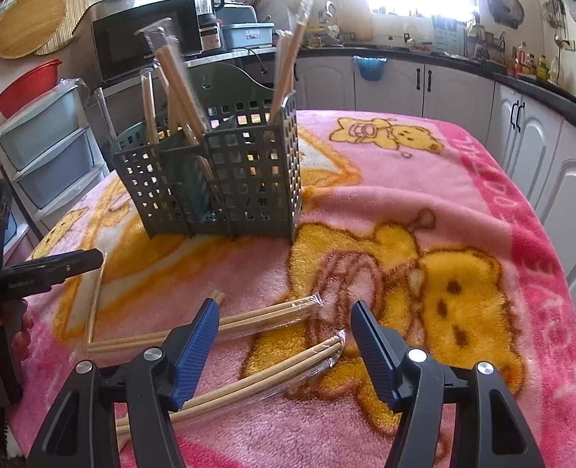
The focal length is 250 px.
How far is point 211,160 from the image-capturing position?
0.19m

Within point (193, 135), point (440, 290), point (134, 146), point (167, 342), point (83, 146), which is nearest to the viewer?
point (167, 342)

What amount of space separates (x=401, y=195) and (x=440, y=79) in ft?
4.18

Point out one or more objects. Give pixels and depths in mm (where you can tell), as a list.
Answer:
- pink bear blanket (452, 201)
- dark green perforated utensil basket (221, 185): 205 mm
- microwave (143, 41)

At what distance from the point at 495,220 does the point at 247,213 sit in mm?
253

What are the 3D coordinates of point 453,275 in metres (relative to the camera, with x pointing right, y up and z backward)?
(0.137, -0.033, -0.175)

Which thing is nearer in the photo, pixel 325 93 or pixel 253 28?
pixel 253 28

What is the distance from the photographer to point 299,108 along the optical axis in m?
1.55

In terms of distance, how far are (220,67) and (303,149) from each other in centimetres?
20.8

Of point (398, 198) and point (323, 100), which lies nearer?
point (398, 198)

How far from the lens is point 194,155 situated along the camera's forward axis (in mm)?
189

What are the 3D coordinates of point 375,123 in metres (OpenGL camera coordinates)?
(0.184, 0.234, -0.474)

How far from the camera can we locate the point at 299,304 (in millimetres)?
172

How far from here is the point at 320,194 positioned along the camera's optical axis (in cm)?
27.1

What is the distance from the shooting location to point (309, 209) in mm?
262

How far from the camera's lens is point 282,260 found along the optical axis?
0.21m

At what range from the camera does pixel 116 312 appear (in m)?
0.18

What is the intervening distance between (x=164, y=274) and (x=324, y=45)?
1.81 metres
